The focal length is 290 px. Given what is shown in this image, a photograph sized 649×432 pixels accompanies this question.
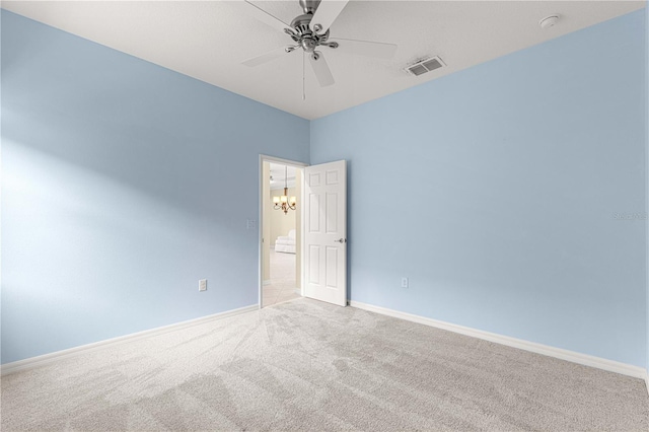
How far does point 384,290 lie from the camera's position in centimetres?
380

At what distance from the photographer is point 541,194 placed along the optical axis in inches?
106

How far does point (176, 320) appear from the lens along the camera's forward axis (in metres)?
3.18

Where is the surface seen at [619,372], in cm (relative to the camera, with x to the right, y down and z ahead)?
(234, 124, 231)

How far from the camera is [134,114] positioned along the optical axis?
9.54ft

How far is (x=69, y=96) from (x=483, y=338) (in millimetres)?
4515

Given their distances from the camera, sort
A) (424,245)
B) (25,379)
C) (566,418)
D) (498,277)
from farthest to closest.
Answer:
(424,245) → (498,277) → (25,379) → (566,418)

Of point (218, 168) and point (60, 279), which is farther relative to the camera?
point (218, 168)

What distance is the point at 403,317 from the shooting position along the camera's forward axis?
141 inches

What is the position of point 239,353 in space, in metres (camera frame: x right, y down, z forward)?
(-0.77, 1.26, 2.66)

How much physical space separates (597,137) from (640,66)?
0.57 meters

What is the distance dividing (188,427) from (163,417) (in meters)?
0.21

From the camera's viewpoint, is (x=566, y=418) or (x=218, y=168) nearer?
(x=566, y=418)

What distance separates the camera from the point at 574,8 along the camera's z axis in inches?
88.4

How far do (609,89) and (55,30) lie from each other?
468 centimetres

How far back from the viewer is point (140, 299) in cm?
292

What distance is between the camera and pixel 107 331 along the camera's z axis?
8.93 feet

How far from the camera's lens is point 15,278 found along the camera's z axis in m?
2.30

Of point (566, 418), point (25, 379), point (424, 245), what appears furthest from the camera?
point (424, 245)

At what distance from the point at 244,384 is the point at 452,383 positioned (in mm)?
1545

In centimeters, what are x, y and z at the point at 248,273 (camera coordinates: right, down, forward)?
(-100, 76, 385)

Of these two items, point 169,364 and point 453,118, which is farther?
point 453,118

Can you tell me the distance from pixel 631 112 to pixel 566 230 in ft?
3.37
